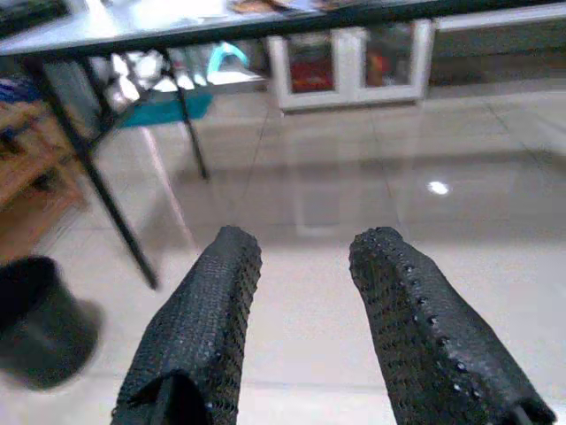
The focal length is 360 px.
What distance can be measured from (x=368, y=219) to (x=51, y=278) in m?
0.896

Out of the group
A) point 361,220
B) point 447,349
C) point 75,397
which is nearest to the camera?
point 447,349

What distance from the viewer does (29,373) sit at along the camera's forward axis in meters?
0.813

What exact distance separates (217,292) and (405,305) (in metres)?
0.036

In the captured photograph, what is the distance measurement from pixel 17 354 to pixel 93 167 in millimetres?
443

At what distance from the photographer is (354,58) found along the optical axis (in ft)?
5.199

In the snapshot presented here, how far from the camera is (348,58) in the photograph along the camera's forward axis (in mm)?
1588

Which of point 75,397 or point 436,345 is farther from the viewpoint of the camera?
point 75,397

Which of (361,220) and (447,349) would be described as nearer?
(447,349)

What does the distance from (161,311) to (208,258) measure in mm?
15

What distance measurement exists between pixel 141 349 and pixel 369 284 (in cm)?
5.6

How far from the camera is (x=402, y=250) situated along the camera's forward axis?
8.1 centimetres

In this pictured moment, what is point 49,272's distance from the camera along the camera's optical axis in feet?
2.895

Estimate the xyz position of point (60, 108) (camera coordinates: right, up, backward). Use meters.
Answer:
(-0.463, 0.210, -0.740)

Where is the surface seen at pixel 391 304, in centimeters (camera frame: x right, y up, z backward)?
(2.3, -2.0, -7.6)

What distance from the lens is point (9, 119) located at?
1100mm

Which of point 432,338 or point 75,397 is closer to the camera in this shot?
point 432,338

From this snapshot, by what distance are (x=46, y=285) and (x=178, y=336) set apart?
3.437 ft

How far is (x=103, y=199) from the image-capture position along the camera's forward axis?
34.27 inches

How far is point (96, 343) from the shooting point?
0.931m

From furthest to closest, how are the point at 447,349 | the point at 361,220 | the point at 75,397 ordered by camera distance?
the point at 361,220, the point at 75,397, the point at 447,349

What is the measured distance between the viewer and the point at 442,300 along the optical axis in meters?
0.066

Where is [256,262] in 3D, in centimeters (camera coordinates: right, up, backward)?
(-0.7, -1.5, -9.9)
